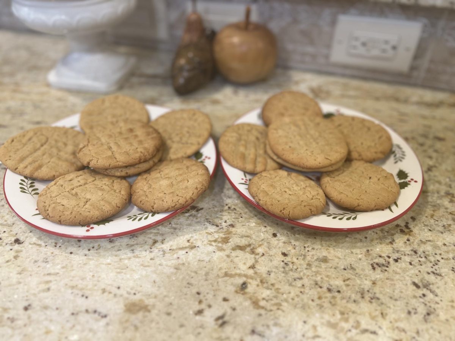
### how far is it the wooden decorative pear seen at x=193, y=58 to the wooden decorative apple seen at x=245, y=51
Measure in centimetres. Leave out the unit.
6.8

### Does the round golden brown cookie seen at x=82, y=198 or the wooden decorative pear seen at x=193, y=58 sit farther from the camera?
wooden decorative pear

### Depth reading at the white outlet cover plate seen at x=376, y=29 (centimetres)? Leave out the unit.
65.5

